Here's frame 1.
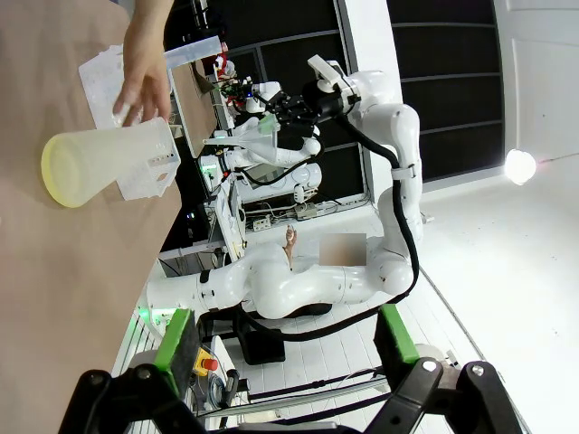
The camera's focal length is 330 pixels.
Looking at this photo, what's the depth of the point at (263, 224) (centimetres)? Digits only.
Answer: 517
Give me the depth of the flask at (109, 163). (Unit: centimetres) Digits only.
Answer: 35
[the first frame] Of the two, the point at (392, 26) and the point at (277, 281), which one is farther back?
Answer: point at (392, 26)
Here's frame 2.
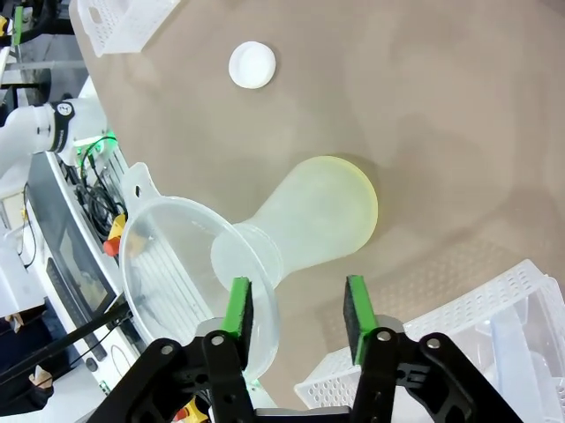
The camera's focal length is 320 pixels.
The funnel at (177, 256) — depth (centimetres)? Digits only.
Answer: 17
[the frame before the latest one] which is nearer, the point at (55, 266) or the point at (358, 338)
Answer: point at (55, 266)
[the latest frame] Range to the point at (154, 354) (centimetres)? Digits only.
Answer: 9
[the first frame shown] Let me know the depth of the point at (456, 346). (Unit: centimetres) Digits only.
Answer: 249
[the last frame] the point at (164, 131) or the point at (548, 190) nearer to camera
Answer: point at (548, 190)
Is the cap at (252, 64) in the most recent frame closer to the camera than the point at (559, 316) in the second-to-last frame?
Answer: yep
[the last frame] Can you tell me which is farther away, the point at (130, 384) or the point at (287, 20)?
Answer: point at (287, 20)
